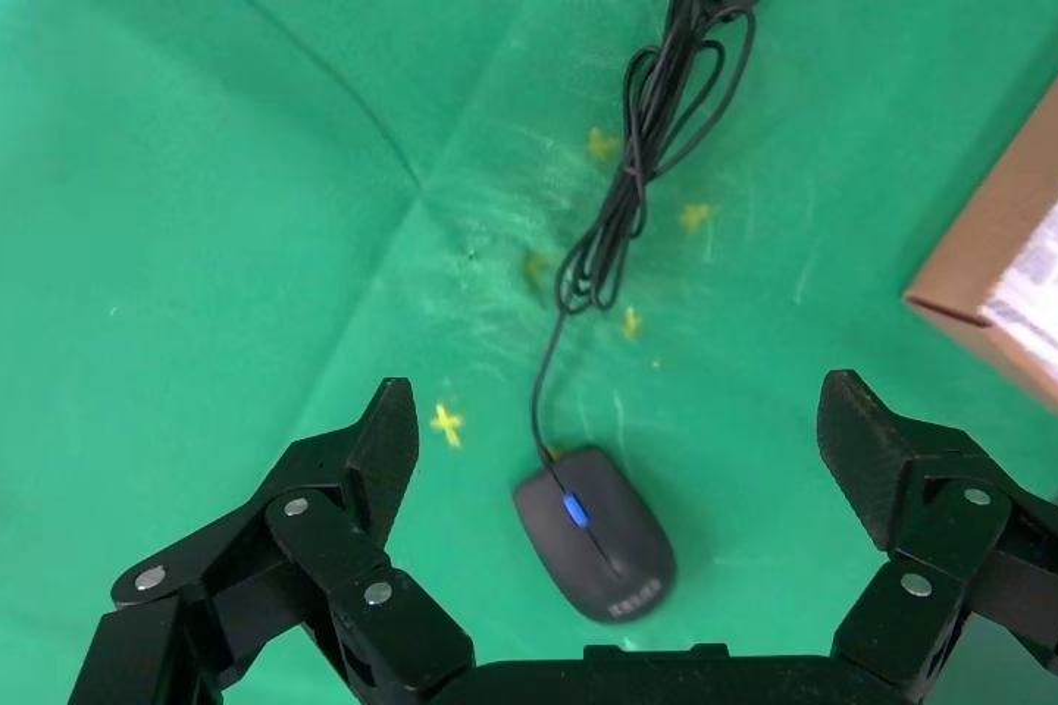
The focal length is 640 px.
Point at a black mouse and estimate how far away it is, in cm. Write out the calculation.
Pixel: (591, 522)
Edge pixels: (549, 570), (648, 506)
Span in pixels = sqrt((648 - 549)**2 + (570 - 506)**2) = 118 px
Actual span ~ 6.0 cm
Depth = focal length * actual span / span in pixels = 640 * 6.0 / 118 = 32.5 cm
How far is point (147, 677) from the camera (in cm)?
7.1
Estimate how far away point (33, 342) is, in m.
0.257
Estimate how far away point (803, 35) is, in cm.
28.4
